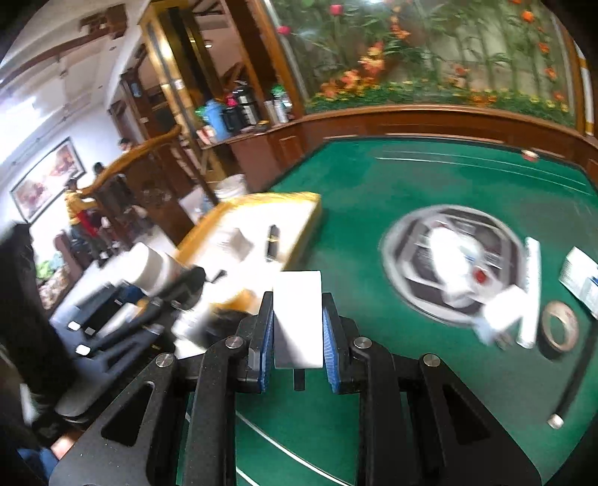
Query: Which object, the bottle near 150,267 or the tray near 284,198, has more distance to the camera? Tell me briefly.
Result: The tray sits farther back.
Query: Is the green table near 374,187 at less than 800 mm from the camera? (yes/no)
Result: Yes
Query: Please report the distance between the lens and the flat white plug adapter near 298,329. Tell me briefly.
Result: It's about 97 mm away.
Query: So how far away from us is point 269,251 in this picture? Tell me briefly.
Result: 308 mm.
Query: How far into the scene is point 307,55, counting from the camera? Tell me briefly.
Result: I'd say 1052 mm.
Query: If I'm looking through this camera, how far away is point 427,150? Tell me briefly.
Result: 435 mm.
